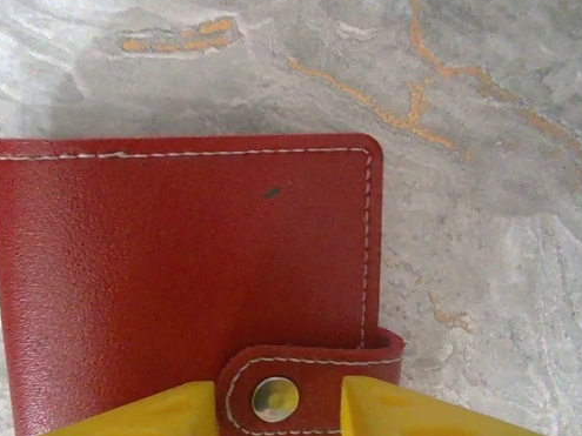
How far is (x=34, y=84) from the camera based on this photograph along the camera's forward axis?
0.091 metres

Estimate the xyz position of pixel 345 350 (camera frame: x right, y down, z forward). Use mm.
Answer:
(11, 26, 90)

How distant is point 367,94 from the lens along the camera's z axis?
0.334 ft

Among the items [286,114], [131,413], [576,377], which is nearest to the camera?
[131,413]

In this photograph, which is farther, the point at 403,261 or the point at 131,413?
the point at 403,261

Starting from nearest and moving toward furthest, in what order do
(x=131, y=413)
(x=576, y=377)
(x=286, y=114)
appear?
(x=131, y=413)
(x=286, y=114)
(x=576, y=377)

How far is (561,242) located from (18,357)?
0.126m

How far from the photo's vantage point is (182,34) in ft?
0.307

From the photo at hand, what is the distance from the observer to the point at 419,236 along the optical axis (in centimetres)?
11.0

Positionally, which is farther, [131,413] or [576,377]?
[576,377]

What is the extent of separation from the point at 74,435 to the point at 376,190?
0.221 feet

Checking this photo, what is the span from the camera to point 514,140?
10.9cm

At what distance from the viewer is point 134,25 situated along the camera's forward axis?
0.092m

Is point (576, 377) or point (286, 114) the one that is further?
point (576, 377)

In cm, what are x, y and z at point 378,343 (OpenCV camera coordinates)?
(1.8, 2.6, 9.6)

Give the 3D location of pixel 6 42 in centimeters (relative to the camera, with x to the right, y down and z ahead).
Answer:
(-5.6, -3.5, 8.9)

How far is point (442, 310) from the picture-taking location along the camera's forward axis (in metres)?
0.114

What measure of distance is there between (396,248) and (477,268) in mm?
22

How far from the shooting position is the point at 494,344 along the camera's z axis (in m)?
0.119

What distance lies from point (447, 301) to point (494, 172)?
0.033 metres

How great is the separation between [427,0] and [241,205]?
2.37 inches

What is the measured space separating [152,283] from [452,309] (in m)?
0.073

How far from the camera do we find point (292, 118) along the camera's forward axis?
10.0 cm
